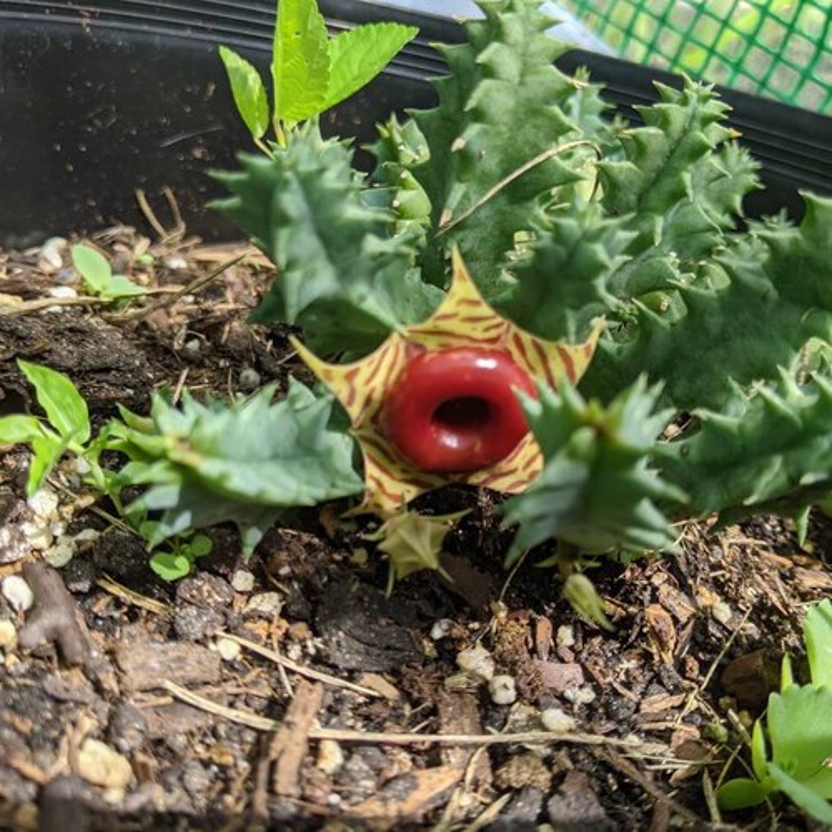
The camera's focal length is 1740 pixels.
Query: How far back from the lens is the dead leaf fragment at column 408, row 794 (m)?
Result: 0.235m
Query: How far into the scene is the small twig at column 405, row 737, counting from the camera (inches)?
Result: 9.5in
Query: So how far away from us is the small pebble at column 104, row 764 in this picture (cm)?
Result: 22.6cm
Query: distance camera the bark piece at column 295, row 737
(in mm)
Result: 237mm
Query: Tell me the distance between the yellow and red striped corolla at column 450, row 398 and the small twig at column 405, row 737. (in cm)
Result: 4.8cm
